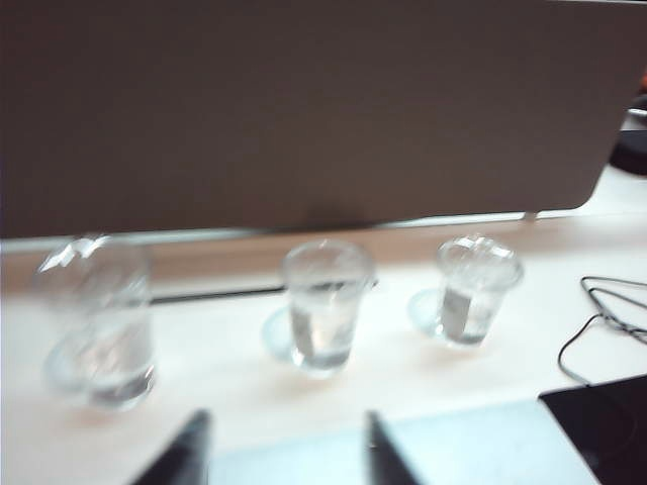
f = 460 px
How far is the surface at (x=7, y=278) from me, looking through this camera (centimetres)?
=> 61.0 cm.
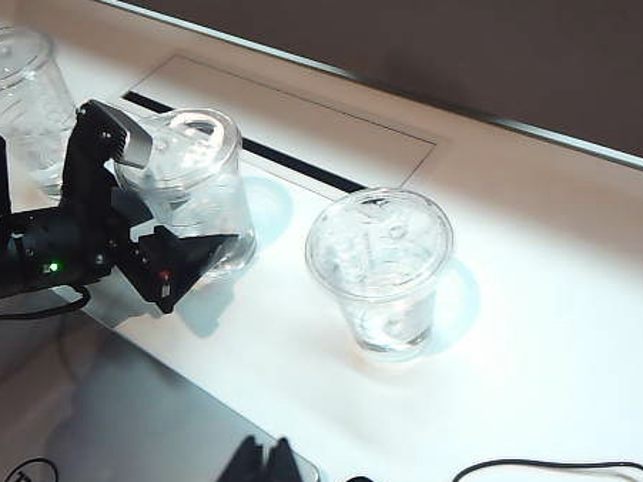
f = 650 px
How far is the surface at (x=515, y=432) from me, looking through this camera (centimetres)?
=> 43.2 cm.
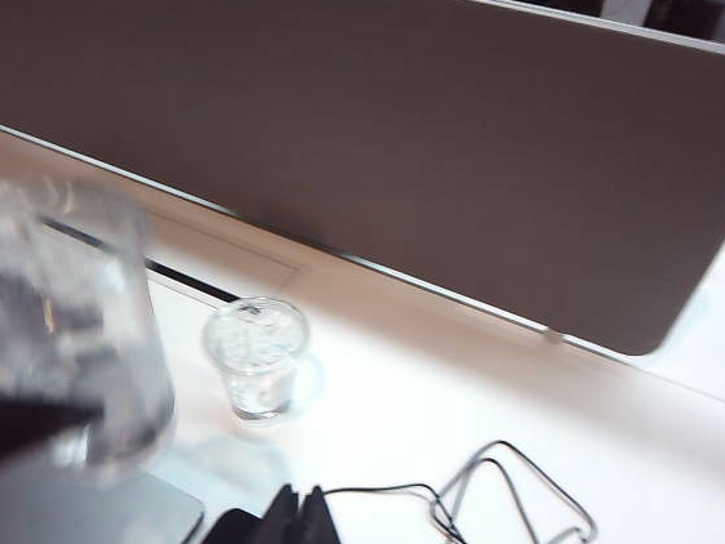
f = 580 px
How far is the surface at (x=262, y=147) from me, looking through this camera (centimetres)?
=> 69.9 cm.
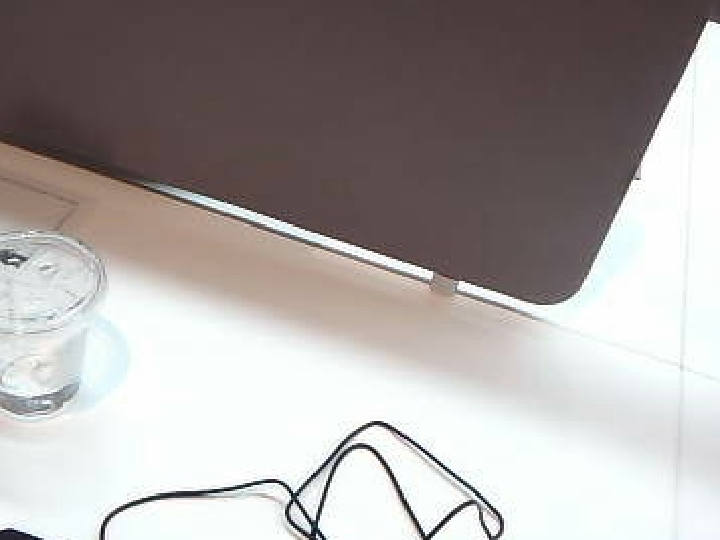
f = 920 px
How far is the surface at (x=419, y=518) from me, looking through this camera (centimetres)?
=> 61.2 cm.
